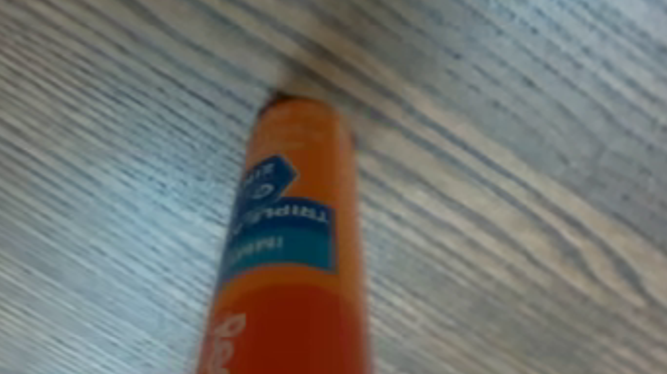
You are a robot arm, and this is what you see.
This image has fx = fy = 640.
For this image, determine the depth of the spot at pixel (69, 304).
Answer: About 19.7 cm from the camera.
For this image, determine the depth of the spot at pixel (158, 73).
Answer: About 15.8 cm from the camera.
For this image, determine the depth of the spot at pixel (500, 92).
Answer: About 15.8 cm from the camera.
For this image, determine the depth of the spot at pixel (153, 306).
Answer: About 19.6 cm from the camera.
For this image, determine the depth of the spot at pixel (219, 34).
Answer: About 15.3 cm from the camera.
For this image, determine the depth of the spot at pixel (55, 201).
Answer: About 17.8 cm from the camera.
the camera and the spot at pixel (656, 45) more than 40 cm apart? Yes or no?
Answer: No.
